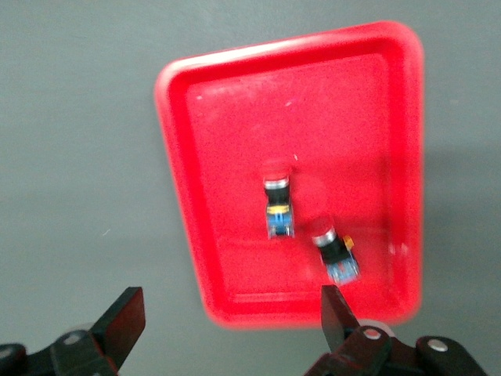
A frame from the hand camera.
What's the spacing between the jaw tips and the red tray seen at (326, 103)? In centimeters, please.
24.2cm
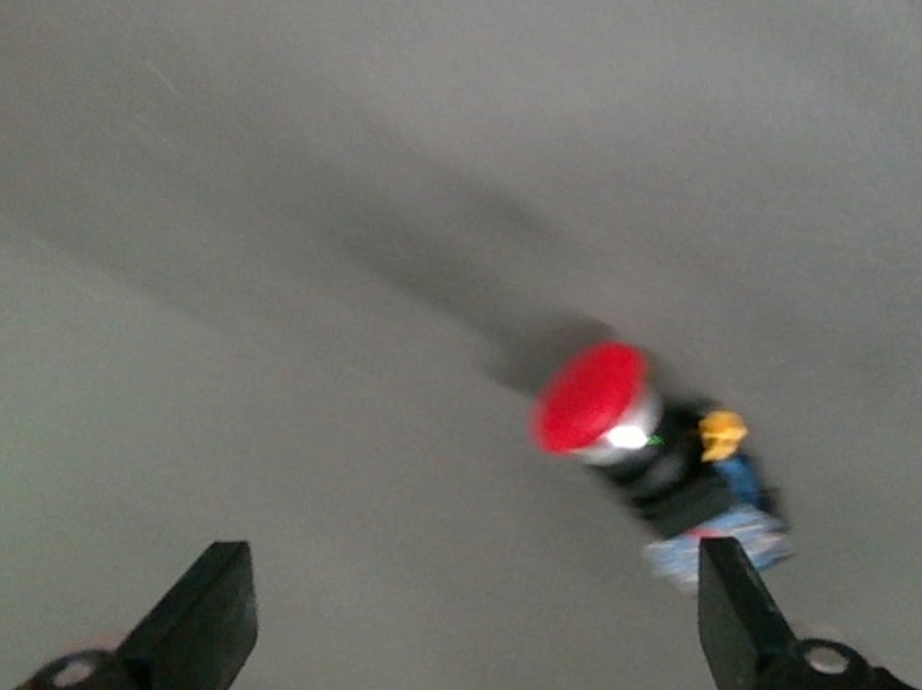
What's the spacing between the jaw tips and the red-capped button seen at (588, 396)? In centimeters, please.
6.6cm
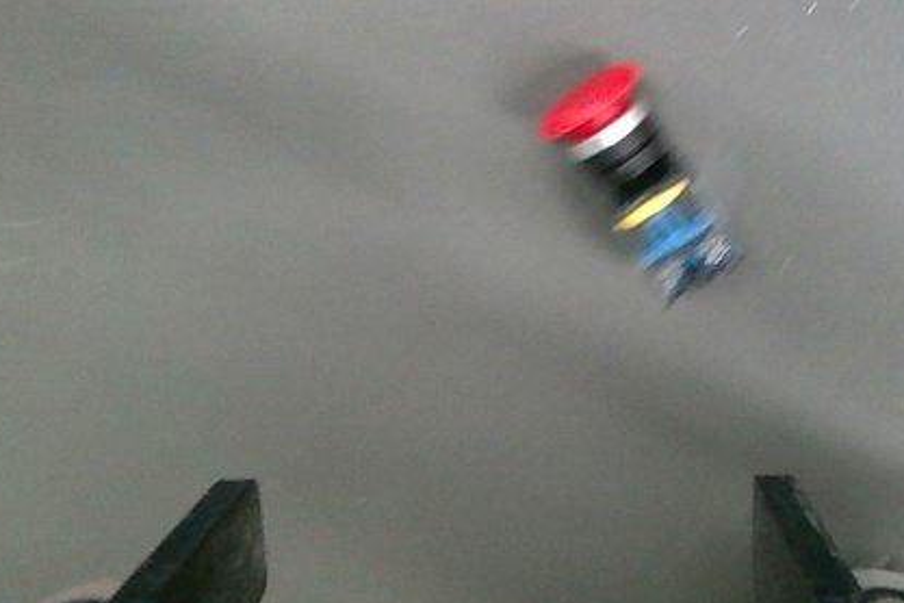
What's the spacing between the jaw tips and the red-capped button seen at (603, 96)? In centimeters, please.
14.8cm
